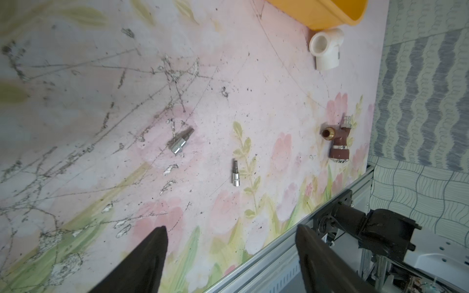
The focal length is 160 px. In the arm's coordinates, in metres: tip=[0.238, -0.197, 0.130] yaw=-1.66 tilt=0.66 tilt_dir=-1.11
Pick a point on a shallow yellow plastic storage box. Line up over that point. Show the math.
Shallow yellow plastic storage box: pixel (321, 14)
Spot straight below the gripper: (176, 176)
Error right in the image ≈ 0.190 m
Error up in the image ≈ 0.194 m
Image right, in the arm's axes = (cos(yaw), sin(yaw)) = (cos(-1.66), sin(-1.66)) = (-0.089, -0.996)
Image up, in the arm's axes = (-sin(yaw), cos(yaw)) = (0.996, -0.089)
Move = error right · image right + error up · image up = 0.190 · (-0.089, -0.996) + 0.194 · (0.996, -0.089) = (0.176, -0.207) m
Goal = tip + move = (0.238, -0.197) + (0.176, -0.207) = (0.414, -0.404) m
Distance to move = √(0.176² + (-0.207)²) = 0.272 m
Already lined up (within 0.02 m)? 0.272 ≥ 0.02, so no
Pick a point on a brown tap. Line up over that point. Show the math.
Brown tap: pixel (339, 154)
Spot straight below the gripper: (176, 176)
Error right in the image ≈ 0.360 m
Error up in the image ≈ -0.015 m (measured parallel to the ground, though from here the point appears above the landing spot)
Image right, in the arm's axes = (cos(yaw), sin(yaw)) = (cos(-1.66), sin(-1.66)) = (-0.089, -0.996)
Image up, in the arm's axes = (-sin(yaw), cos(yaw)) = (0.996, -0.089)
Move = error right · image right + error up · image up = 0.360 · (-0.089, -0.996) + (-0.015) · (0.996, -0.089) = (-0.047, -0.357) m
Goal = tip + move = (0.238, -0.197) + (-0.047, -0.357) = (0.191, -0.554) m
Distance to move = √((-0.047)² + (-0.357)²) = 0.360 m
Already lined up (within 0.02 m)? 0.360 ≥ 0.02, so no
